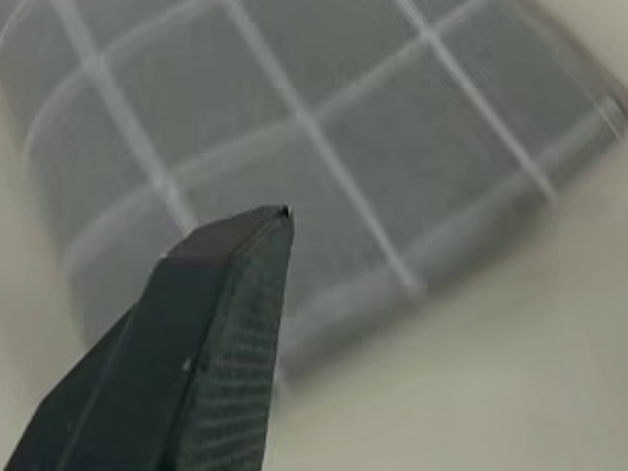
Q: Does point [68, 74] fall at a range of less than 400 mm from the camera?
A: Yes
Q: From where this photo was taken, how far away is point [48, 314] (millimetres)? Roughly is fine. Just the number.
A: 185
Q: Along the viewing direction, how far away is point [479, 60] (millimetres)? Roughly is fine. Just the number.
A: 197
